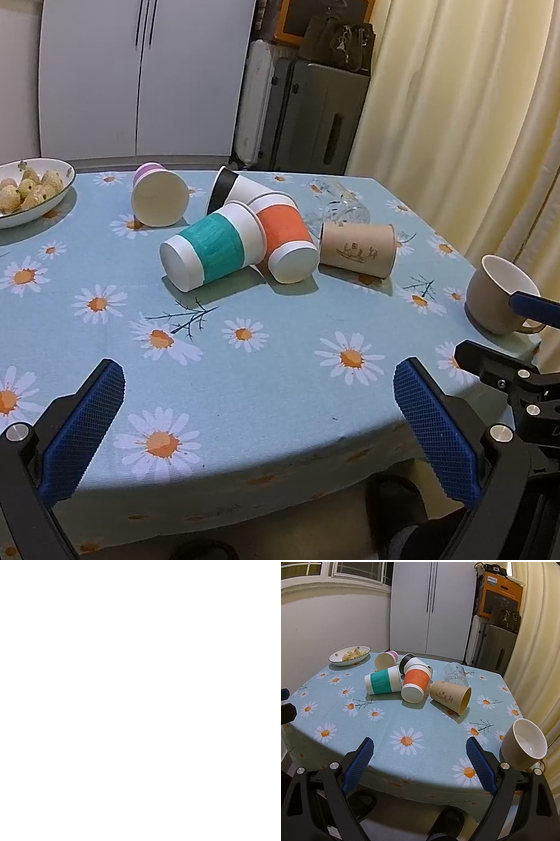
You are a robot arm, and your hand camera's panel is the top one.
[request] How much jaw opening does the brown kraft cup @ x=359, y=249 require?
a) 2 in
b) 1 in
c) 4 in
[reply] a
[request] Range to the teal-banded cup @ x=212, y=253?
a) 7 in
b) 13 in
[reply] b
[request] What is the longest dimension of the brown kraft cup @ x=359, y=249?
a) 4 in
b) 7 in
c) 2 in
[reply] a
[request] I want to know how far the beige mug @ x=498, y=302 is from the camera.
a) 13 in
b) 6 in
c) 28 in
[reply] a
